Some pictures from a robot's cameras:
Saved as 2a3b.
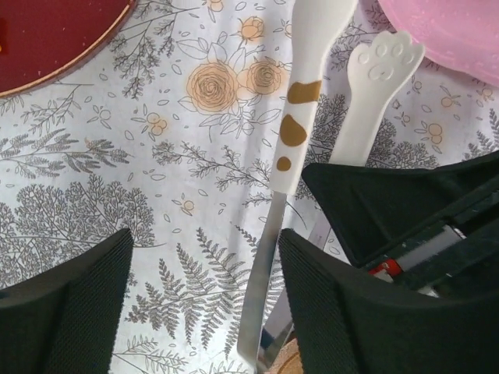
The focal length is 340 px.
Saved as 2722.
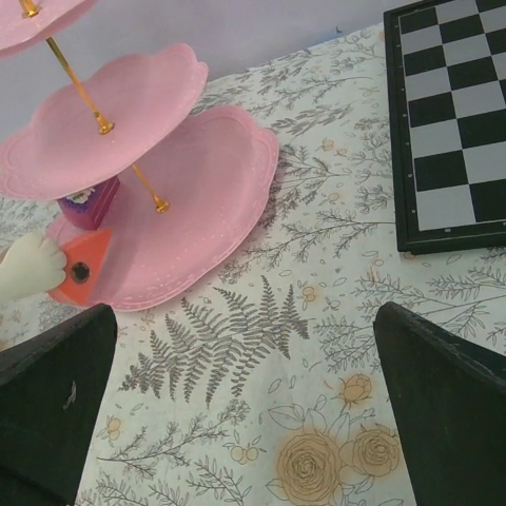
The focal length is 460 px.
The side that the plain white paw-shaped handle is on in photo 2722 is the left.
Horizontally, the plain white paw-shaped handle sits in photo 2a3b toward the right.
